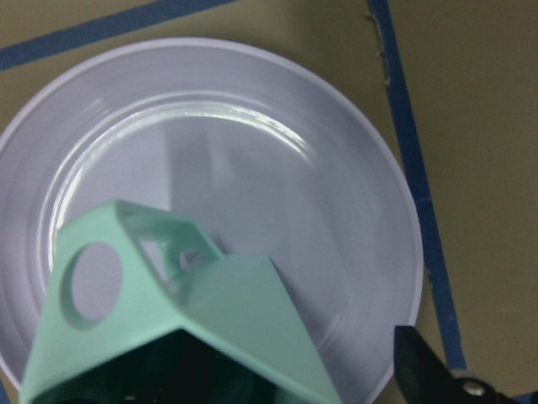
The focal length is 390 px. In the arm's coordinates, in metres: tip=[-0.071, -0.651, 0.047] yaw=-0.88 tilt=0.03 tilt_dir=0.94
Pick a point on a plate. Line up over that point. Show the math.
Plate: at (213, 130)
Where the gripper would land: (301, 343)
Offset right in the image: about -0.038 m
Offset up in the image: about 0.091 m
Image right, in the arm's axes = (cos(yaw), sin(yaw)) = (cos(-0.88), sin(-0.88)) = (0.637, -0.771)
Image up, in the arm's axes = (-sin(yaw), cos(yaw)) = (0.771, 0.637)
Move = offset right * image right + offset up * image up = -0.038 * (0.637, -0.771) + 0.091 * (0.771, 0.637) = (0.046, 0.087) m
Goal = tip + move = (-0.071, -0.651) + (0.046, 0.087) = (-0.025, -0.564) m
Distance to move = sqrt(0.046^2 + 0.087^2) = 0.098 m
Already lined up (within 0.02 m)? 0.098 >= 0.02, so no
